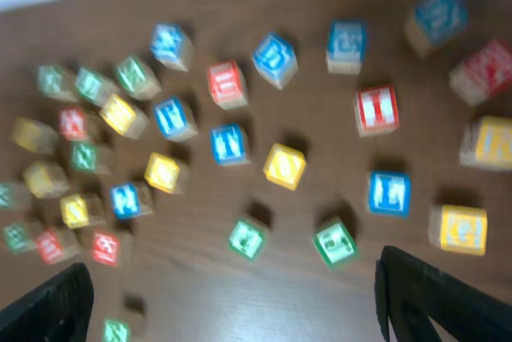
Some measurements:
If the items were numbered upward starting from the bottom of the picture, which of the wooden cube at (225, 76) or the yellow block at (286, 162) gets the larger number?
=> The wooden cube
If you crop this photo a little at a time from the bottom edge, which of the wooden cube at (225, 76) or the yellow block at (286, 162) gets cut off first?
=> The yellow block
